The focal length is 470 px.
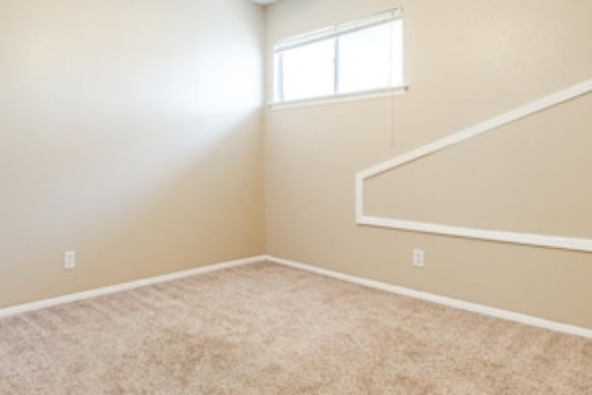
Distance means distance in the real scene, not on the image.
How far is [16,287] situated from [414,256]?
110 inches

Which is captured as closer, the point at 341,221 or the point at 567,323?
the point at 567,323

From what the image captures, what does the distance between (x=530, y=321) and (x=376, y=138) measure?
1.51 metres

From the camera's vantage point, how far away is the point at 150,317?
294 centimetres

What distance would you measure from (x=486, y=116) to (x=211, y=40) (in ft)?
7.28

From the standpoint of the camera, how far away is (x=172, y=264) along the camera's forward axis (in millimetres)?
3841

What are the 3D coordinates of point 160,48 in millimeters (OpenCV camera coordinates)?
(-1127, -1231, 3598)

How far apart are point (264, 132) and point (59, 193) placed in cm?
218

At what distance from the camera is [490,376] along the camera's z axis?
2.57m

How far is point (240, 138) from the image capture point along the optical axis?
4.41m

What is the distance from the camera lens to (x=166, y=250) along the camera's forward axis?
3783 mm

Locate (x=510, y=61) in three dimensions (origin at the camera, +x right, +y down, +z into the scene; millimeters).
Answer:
(1271, -882, 3328)

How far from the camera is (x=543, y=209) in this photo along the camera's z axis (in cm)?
330

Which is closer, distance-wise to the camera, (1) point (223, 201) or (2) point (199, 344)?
(2) point (199, 344)

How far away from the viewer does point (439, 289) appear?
12.1ft

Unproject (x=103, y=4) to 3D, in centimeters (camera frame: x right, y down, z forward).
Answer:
(-144, -144, 314)

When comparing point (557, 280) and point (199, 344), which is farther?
point (557, 280)

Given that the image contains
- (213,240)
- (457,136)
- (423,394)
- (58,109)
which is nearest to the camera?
(423,394)

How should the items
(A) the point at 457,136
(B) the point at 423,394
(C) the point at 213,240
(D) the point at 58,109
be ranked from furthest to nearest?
(C) the point at 213,240 > (A) the point at 457,136 > (D) the point at 58,109 > (B) the point at 423,394

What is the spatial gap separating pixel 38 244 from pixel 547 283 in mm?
3176

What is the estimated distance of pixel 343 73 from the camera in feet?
13.6

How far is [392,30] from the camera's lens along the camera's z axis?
12.6 ft

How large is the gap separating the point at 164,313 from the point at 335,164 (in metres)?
1.91
